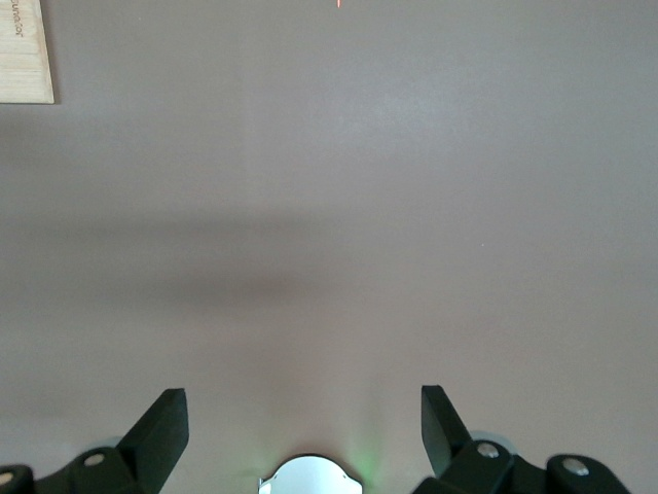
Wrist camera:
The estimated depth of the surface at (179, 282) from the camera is 649 millimetres.
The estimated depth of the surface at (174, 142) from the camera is 598 millimetres.
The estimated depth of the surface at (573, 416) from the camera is 700 millimetres.
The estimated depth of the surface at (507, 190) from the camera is 611 millimetres.
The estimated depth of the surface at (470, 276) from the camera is 643 millimetres.
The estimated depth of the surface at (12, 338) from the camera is 671 millimetres.
